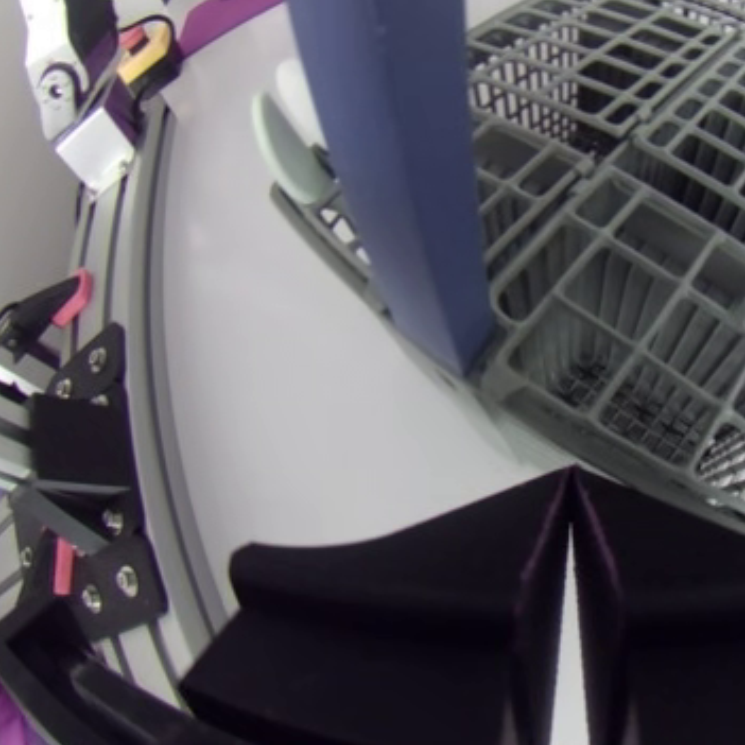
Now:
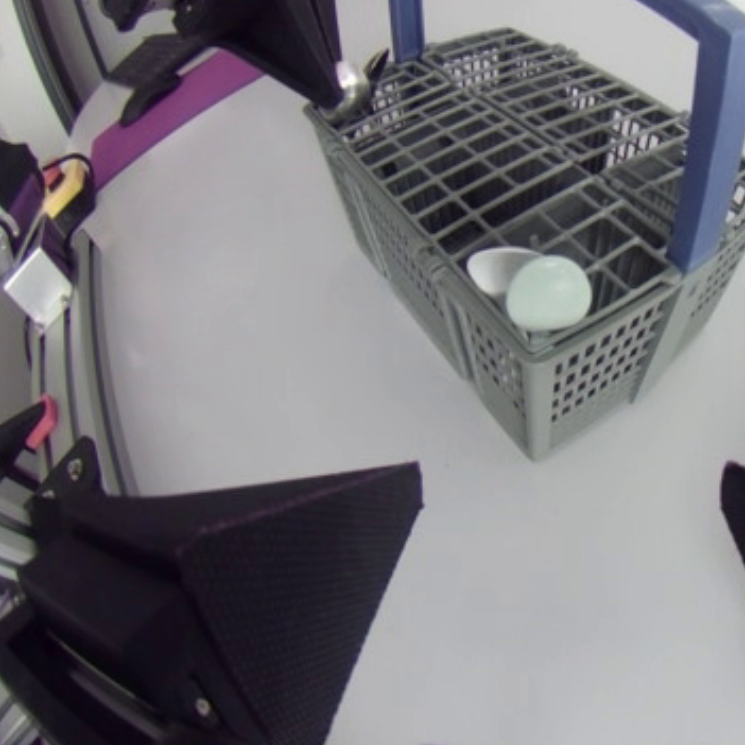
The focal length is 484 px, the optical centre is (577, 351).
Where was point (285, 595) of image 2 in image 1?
on the gripper
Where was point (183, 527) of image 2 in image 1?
on the gripper
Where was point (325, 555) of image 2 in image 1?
on the gripper
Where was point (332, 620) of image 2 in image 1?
on the gripper
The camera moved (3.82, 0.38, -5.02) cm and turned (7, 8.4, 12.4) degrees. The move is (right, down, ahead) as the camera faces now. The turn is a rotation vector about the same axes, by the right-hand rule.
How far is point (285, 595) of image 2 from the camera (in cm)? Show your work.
Match in image 1: it moves with the camera, so can't triangulate
Estimated depth ~ 5.4 cm
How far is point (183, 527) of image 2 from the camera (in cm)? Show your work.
Match in image 1: it moves with the camera, so can't triangulate
Estimated depth ~ 4.0 cm
